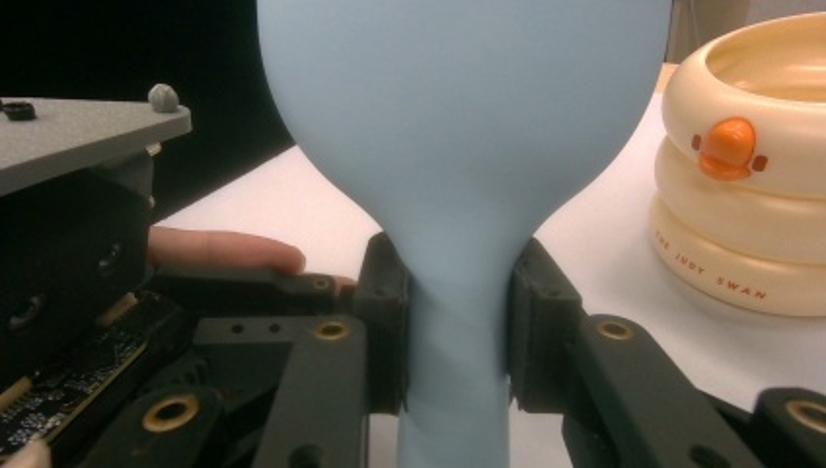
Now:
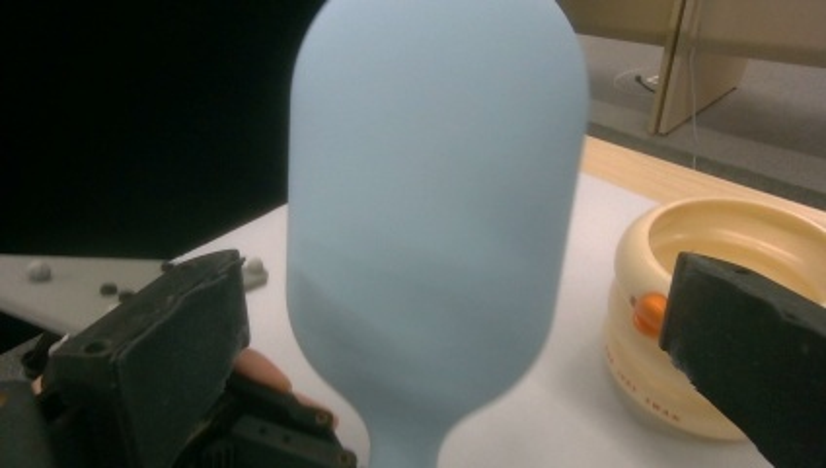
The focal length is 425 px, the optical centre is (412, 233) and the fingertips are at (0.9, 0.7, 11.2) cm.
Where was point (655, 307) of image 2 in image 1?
[733, 134]
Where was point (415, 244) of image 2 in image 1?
out of view
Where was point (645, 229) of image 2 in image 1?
[700, 59]
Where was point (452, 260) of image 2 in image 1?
out of view
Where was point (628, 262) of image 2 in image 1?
[681, 99]
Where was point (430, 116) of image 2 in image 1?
out of view
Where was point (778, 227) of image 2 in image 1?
out of view
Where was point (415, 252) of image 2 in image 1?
out of view
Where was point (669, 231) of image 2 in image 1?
[729, 76]
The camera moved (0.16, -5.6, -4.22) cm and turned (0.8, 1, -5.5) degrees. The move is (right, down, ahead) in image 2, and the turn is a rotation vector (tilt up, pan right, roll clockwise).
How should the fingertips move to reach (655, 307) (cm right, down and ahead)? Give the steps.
Match in image 1: (733, 134)
Lens distortion: small
With the camera's turn undone = (733, 134) rotated by (-0.8, -1, 5.5) degrees = (728, 172)
Shift in y = 172 - 307 = -135 px
Pixels from centre = 172 - 233 = -61 px
Depth = (focal length × move down - pixels from centre × move ahead) / shift = (425 × (-5.6) - (-61) × (-4.22)) / (-135) = (-2380 - 257.42) / (-135) = -2637.42 / (-135) = 19.5 cm
Right of the camera = (x - centre x) × depth / focal length = (655 - 412) × 19.5 / 425 = 11.1 cm
Down from the camera = (y - centre y) × depth / focal length = (307 - 233) × 19.5 / 425 = 3.4 cm
From the fingertips = (right, down, depth) - fingertips = (11.1, 3.4, 19.5) - (0.9, 0.7, 11.2) = (10.2, 2.7, 8.3) cm
Between the fingers? no
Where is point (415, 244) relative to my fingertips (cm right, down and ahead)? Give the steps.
Match in image 1: out of view, so can't triangulate
Estimated depth ≈ 10.3 cm
Right of the camera = (x - centre x) × depth / focal length = (415 - 412) × 10.3 / 425 = 0.1 cm
Down from the camera = (y - centre y) × depth / focal length = (244 - 233) × 10.3 / 425 = 0.3 cm
From the fingertips = (right, down, depth) - fingertips = (0.1, 0.3, 10.3) - (0.9, 0.7, 11.2) = (-0.8, -0.4, -0.9) cm
Between the fingers? yes
